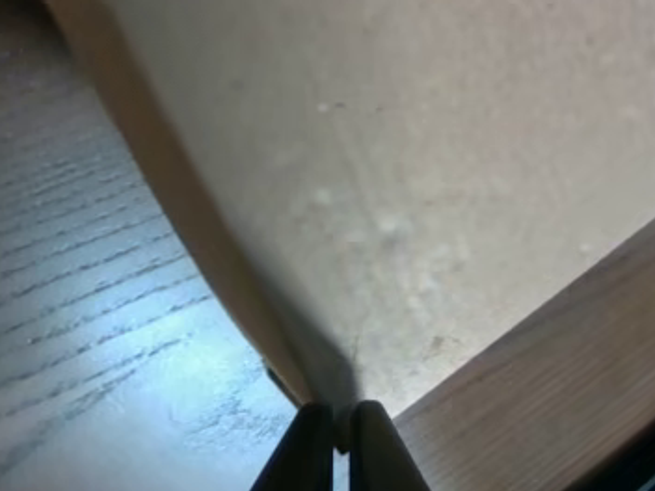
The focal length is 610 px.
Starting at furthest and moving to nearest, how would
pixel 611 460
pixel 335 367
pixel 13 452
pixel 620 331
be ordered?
pixel 611 460 → pixel 620 331 → pixel 13 452 → pixel 335 367

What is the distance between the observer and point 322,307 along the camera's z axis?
3.66 inches

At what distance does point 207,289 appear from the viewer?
0.660ft

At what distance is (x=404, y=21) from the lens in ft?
0.282

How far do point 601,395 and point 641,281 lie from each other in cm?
6.5

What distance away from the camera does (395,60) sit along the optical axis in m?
0.087

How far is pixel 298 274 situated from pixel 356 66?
31mm

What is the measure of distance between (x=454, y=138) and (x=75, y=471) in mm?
173

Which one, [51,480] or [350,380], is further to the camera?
[51,480]

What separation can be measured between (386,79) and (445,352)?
4.8 cm

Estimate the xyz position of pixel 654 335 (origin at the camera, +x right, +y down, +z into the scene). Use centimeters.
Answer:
(17.8, 4.9, 32.7)

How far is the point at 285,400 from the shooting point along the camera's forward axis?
23.0 cm

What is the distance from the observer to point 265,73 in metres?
0.079

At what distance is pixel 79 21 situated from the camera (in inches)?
2.86

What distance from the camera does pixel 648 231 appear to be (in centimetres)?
29.8

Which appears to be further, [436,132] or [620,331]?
[620,331]

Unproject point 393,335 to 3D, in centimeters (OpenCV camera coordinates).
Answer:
(1.1, 1.5, 10.0)

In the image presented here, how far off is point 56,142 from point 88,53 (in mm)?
102

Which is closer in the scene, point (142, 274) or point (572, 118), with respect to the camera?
point (572, 118)

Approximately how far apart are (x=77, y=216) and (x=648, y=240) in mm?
265

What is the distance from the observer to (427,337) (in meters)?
0.103

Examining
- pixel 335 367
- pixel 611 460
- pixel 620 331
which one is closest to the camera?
pixel 335 367

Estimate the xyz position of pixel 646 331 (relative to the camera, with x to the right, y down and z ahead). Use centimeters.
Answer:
(17.2, 4.6, 32.3)
